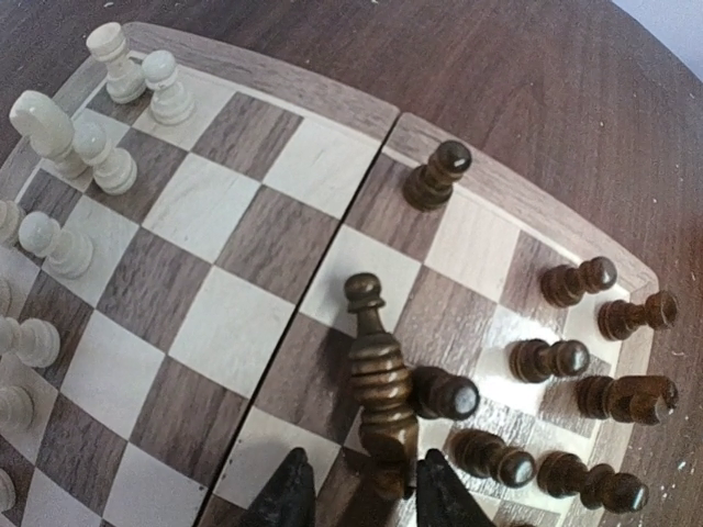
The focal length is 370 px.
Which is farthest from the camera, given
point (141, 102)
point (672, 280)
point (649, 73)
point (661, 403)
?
point (649, 73)

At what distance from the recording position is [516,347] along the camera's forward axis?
0.377 ft

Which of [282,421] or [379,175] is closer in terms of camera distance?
[282,421]

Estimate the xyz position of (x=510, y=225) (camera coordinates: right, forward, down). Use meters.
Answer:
(0.054, 0.127, -0.018)

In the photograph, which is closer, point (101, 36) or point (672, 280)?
point (101, 36)

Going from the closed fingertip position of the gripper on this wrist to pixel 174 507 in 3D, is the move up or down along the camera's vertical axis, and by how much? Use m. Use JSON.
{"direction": "down", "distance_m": 0.017}

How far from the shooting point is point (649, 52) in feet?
0.805

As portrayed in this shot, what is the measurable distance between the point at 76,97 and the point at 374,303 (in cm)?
15.0

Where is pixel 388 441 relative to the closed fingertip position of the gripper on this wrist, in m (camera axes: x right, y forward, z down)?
(0.006, -0.004, -0.010)

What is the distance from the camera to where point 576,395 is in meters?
0.116

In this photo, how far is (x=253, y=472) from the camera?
93 millimetres

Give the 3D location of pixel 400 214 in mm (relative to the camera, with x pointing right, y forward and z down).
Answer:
(13, 120, -20)

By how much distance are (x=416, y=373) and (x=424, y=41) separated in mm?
178

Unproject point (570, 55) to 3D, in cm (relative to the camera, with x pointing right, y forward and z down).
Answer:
(15.0, 20.6, -15.7)

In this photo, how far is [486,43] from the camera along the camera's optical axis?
0.189 m

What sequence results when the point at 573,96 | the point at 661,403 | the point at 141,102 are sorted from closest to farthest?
1. the point at 661,403
2. the point at 141,102
3. the point at 573,96

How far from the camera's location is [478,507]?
0.062 meters

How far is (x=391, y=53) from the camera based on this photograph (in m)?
0.172

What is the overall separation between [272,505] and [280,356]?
0.046 metres

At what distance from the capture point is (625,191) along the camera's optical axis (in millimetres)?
180

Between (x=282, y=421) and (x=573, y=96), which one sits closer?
(x=282, y=421)

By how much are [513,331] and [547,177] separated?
96mm

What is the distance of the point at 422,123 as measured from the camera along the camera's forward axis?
131 millimetres

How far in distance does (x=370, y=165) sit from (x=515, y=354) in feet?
0.263

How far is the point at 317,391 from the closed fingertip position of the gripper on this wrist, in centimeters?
2.5

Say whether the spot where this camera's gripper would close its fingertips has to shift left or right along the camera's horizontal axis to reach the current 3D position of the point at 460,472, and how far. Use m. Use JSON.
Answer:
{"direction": "right", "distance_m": 0.030}

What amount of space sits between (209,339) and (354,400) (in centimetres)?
4.6
